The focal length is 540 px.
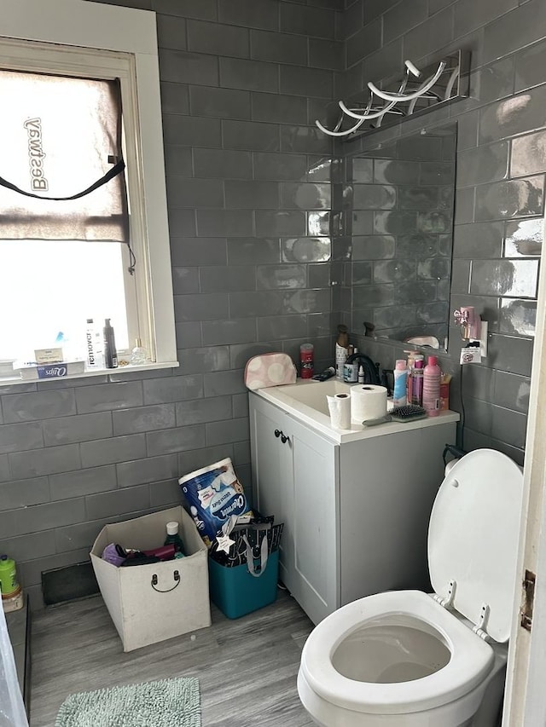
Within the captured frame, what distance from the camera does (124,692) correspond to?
189cm

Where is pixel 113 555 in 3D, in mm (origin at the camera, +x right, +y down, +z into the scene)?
(-650, 784, 2195)

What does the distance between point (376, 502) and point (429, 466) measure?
251mm

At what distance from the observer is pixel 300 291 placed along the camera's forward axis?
2.58m

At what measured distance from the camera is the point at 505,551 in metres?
1.50

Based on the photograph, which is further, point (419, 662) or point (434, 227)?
point (434, 227)

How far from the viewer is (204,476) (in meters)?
2.38

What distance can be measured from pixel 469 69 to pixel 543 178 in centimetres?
51

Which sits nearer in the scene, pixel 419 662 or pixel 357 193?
pixel 419 662

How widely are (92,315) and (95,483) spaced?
74 cm

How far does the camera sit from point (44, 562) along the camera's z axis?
2.33 metres

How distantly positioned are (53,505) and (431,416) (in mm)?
1613

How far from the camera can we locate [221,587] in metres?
2.25

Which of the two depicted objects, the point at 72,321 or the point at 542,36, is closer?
the point at 542,36

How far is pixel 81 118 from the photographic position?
7.11 feet

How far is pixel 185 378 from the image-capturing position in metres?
2.44

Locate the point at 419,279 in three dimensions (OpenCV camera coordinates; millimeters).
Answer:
(584, -337, 2146)

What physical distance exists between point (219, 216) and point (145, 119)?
481 mm

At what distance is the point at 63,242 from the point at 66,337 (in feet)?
1.31

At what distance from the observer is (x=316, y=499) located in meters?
1.99

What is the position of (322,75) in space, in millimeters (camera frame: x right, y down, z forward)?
(224, -1319, 2459)

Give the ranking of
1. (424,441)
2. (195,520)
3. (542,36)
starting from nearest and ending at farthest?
(542,36)
(424,441)
(195,520)

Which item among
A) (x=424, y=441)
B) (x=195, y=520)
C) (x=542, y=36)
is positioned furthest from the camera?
(x=195, y=520)
